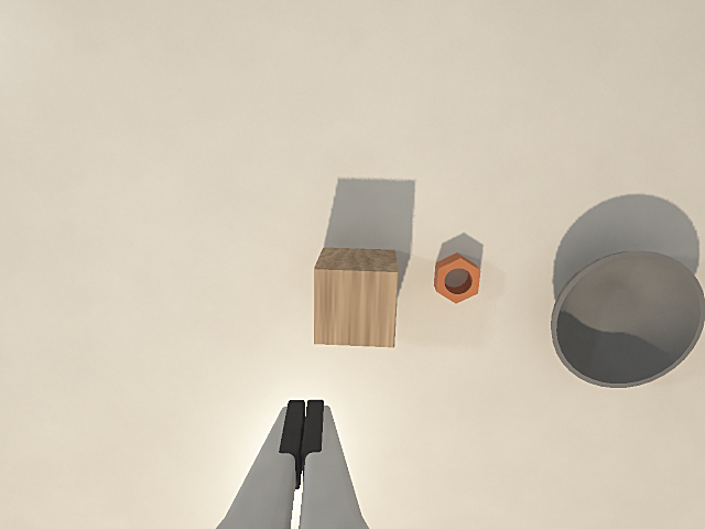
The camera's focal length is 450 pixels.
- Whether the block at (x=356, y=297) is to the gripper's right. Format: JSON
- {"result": true}
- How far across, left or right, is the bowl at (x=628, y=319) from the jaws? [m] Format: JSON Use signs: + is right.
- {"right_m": 0.20}
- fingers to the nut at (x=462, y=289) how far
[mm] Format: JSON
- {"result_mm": 174}
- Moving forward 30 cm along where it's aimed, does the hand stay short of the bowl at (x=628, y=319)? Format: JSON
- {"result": false}
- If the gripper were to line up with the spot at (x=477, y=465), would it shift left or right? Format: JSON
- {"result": "right"}
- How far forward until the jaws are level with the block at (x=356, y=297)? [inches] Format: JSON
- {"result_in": 5}
